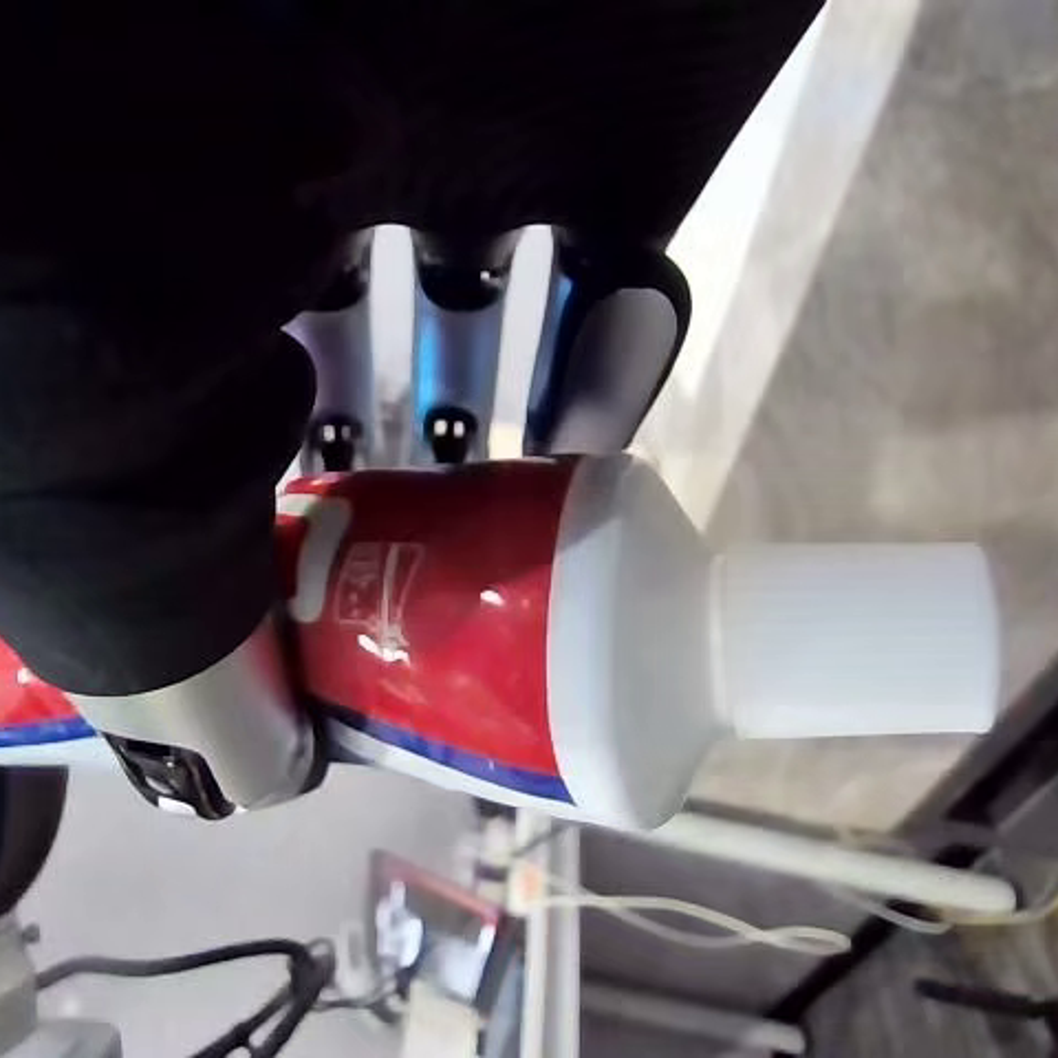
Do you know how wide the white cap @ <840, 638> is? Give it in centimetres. 3.0
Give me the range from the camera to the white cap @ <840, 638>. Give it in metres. 0.075
